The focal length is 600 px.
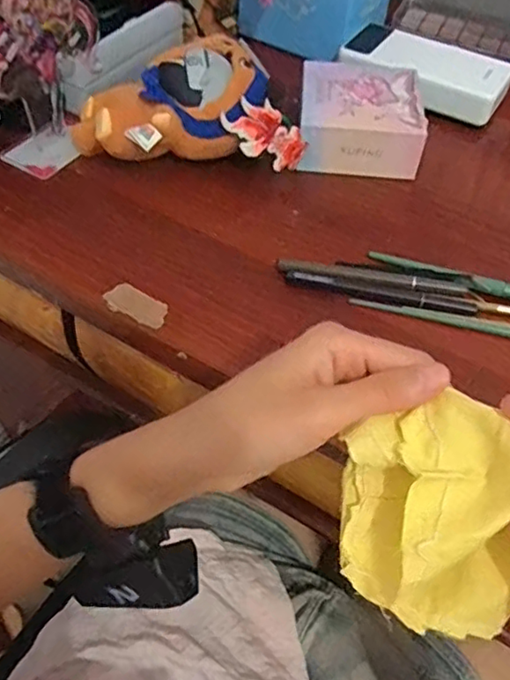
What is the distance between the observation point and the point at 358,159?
470 millimetres

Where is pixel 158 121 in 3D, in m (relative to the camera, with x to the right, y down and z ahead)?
(-0.067, -0.151, 0.431)

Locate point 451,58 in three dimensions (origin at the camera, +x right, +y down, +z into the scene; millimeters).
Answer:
(173, -246, 542)

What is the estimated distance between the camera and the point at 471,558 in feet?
0.78

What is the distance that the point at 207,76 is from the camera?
44.3 centimetres

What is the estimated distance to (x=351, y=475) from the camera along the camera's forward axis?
0.26 metres

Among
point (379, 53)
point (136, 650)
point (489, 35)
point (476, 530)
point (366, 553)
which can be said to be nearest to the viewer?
point (476, 530)

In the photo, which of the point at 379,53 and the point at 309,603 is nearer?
the point at 309,603

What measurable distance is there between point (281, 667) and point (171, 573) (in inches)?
6.19

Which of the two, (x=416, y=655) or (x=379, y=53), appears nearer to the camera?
(x=416, y=655)

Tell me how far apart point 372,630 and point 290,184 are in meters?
0.37

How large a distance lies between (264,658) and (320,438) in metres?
0.24

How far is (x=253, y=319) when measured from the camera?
0.40 metres

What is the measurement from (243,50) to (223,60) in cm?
2.4

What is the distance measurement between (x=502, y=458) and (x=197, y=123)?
1.061ft

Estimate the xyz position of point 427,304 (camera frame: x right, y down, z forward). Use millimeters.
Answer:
(113, -23, 389)

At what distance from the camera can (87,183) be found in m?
0.47

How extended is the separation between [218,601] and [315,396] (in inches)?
10.23

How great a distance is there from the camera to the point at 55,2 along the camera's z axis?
424 millimetres

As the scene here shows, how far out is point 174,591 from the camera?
11.81 inches

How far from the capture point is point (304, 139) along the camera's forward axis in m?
0.46

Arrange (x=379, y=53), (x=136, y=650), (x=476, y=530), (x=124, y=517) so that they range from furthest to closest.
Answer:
(x=379, y=53) > (x=136, y=650) > (x=124, y=517) > (x=476, y=530)
